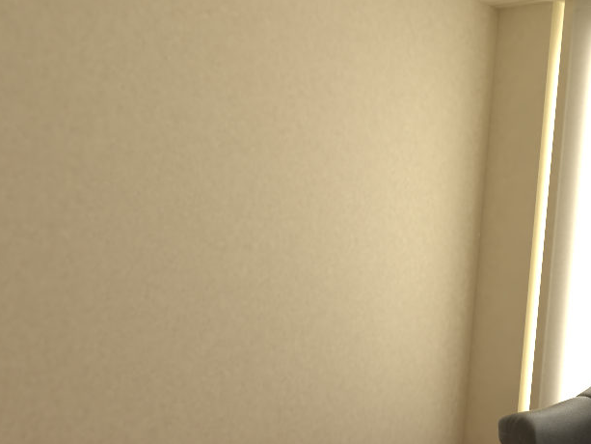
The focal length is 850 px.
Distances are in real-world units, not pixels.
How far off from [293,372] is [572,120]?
1.94m

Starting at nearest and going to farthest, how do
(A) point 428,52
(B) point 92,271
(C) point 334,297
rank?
(B) point 92,271
(C) point 334,297
(A) point 428,52

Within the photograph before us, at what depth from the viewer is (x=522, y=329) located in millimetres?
4620

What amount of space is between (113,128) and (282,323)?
122cm

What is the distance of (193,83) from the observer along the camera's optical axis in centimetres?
354

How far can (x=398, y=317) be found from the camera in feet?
14.6

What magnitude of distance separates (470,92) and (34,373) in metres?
2.79

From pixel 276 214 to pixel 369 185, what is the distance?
0.61 metres

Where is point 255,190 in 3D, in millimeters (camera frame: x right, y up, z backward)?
(-179, 138, -3788)

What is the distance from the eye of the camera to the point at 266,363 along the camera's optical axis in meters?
3.89

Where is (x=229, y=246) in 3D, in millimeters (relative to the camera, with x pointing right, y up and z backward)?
(-285, -107, -3717)

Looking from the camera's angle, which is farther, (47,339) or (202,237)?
(202,237)

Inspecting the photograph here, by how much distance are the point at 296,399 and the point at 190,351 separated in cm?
67

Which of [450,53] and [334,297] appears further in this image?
[450,53]

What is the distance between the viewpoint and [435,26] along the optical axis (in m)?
4.50

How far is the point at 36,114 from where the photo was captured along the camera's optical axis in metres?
3.11

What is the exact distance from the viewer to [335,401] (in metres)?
4.19

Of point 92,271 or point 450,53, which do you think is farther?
point 450,53

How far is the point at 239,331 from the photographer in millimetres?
3779

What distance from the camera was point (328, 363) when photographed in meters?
4.15

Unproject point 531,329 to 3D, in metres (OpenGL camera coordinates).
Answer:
(1.29, -0.59, -4.65)

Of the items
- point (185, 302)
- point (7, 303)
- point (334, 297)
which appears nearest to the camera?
point (7, 303)

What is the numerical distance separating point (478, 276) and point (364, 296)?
898 millimetres
